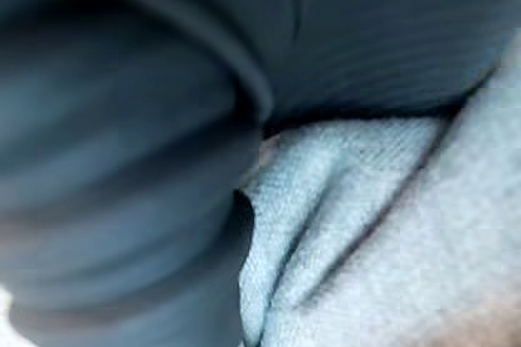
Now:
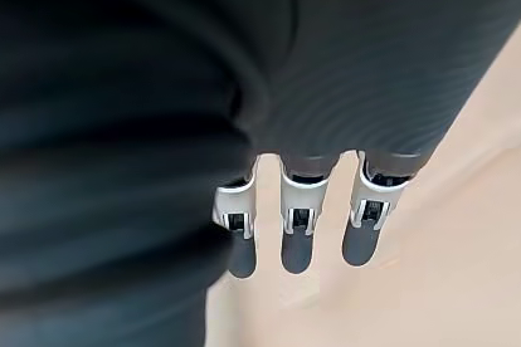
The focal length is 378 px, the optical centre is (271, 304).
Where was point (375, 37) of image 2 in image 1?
on the gripper
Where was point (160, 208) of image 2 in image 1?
on the gripper
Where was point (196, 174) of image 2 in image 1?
on the gripper
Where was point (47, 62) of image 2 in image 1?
on the gripper
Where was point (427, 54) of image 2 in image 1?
on the gripper
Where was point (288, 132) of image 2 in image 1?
on the gripper
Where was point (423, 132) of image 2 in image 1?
on the gripper
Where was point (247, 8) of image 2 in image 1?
on the gripper
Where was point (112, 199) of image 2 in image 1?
on the gripper
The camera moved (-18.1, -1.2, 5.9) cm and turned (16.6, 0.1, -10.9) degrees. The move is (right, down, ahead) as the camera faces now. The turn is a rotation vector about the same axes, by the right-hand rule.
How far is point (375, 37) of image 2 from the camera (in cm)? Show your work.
In image 1: it moves with the camera, so can't triangulate
Depth by eye ~ 5.7 cm
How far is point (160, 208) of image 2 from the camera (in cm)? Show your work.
In image 1: it moves with the camera, so can't triangulate
Depth by eye ~ 5.2 cm
